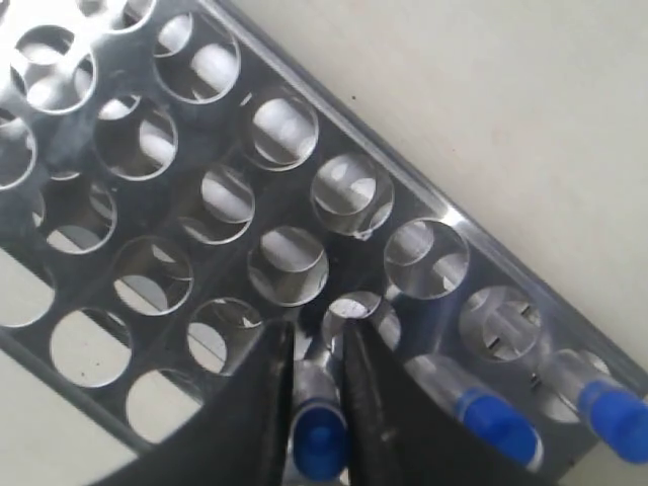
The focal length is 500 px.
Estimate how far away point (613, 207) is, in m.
0.220
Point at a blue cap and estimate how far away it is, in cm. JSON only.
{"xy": [320, 455], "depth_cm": 9.2}
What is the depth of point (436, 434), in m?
0.072
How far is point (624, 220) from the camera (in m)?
0.221
